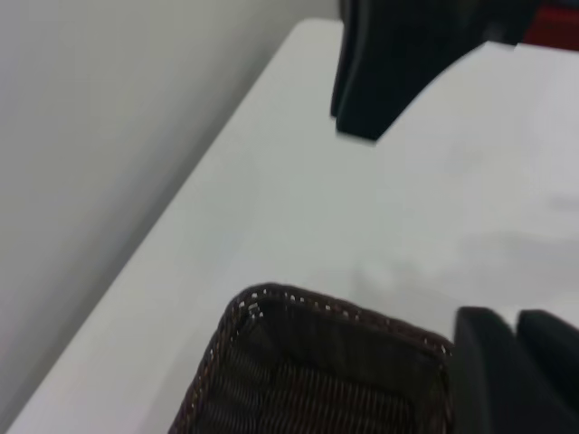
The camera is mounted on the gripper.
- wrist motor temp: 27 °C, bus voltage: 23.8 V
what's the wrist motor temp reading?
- 27 °C
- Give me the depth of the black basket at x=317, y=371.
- 56.5 centimetres
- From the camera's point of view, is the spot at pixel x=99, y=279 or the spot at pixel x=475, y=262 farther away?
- the spot at pixel x=99, y=279
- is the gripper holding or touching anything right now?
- It doesn't appear to be holding anything, though a dark part at the lower right overlaps the basket's rim and I can't tell if it's touching.
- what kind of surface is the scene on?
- A plain white surface
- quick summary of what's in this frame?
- A dark woven-looking basket sits on a white surface, with blurry dark shapes, probably gripper parts, at the top and lower right.
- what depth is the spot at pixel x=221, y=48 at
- 92.3 centimetres
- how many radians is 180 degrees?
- Pi, about 3.14 rad
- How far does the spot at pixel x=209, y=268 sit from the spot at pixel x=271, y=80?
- 35.4 centimetres
